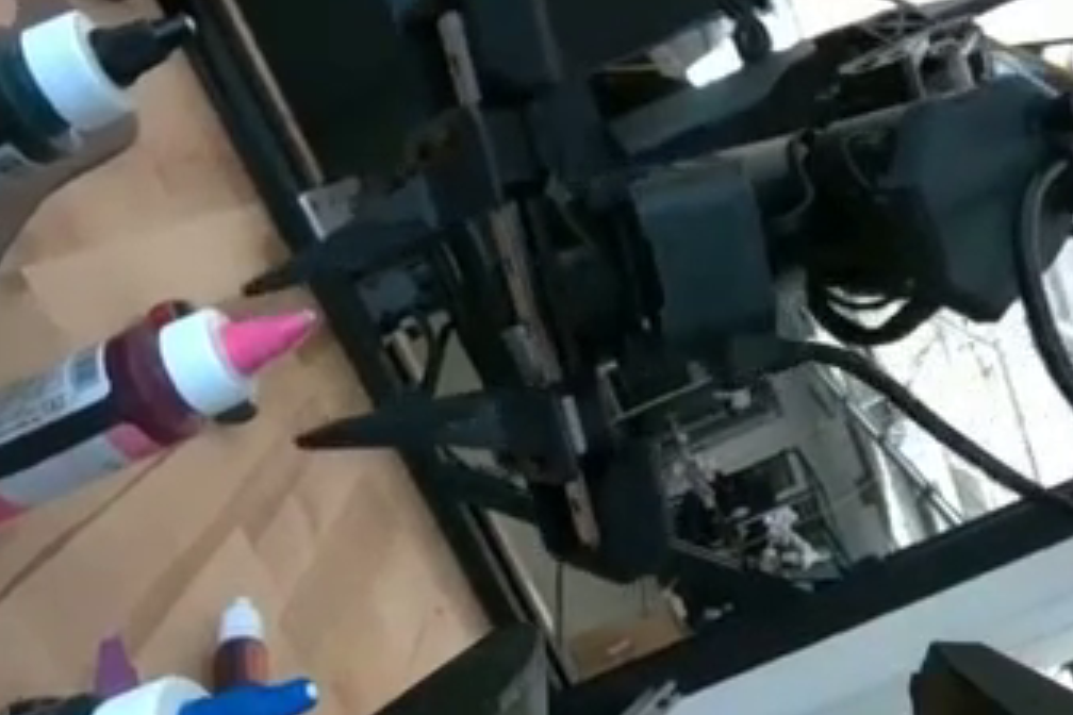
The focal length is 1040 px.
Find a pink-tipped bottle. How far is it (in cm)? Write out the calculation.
Location: (119, 403)
Edges: (83, 351), (136, 460)
Size in the image = √((136 − 83)² + (460 − 351)²) = 121 px
Physical size ≈ 3.3 cm
Depth = focal length × physical size ÷ size in the image = 1040 × 3.3 ÷ 121 = 28.4 cm
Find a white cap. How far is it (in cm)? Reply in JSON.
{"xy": [78, 87], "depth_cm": 27.3}
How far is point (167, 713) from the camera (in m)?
0.202
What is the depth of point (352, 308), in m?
0.759
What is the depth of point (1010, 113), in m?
0.289
